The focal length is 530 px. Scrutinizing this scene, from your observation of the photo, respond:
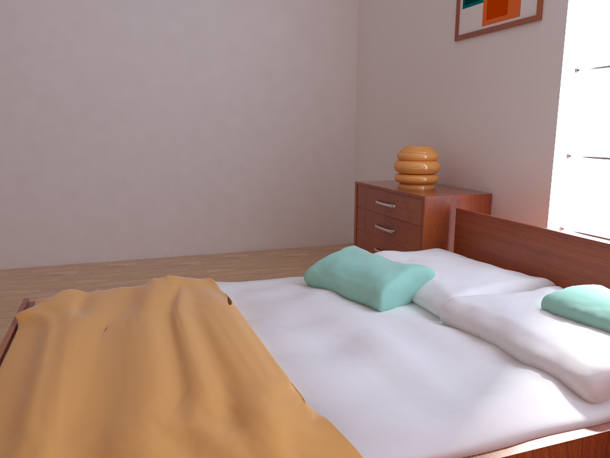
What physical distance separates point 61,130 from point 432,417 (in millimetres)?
3237

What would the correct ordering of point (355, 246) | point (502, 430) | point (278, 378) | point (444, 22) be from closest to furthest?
point (502, 430), point (278, 378), point (355, 246), point (444, 22)

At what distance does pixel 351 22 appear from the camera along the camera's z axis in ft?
13.5

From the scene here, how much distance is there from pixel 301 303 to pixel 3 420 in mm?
1029

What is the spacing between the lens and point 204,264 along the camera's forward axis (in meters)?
3.74

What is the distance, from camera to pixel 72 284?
10.6ft

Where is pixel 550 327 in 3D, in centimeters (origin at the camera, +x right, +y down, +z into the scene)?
(71, 28, 152)

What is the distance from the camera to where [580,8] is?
2280mm

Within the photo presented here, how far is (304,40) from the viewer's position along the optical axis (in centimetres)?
401

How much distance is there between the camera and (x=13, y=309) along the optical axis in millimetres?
2793

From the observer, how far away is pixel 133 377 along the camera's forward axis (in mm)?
1315

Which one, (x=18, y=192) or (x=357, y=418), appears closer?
(x=357, y=418)

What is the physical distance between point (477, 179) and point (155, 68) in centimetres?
230

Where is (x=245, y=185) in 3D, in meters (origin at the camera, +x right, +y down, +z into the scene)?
(-0.46, -0.34, 4.05)

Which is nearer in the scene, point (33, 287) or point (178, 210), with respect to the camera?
point (33, 287)

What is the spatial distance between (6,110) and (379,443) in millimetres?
3355

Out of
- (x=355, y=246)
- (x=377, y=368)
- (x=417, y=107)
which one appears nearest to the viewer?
(x=377, y=368)

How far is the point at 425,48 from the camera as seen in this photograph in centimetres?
328

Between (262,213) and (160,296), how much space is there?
7.34 feet

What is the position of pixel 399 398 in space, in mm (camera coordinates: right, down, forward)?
(233, 417, 1301)

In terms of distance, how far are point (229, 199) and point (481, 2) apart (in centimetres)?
219

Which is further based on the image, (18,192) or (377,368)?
(18,192)

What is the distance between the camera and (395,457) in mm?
1061
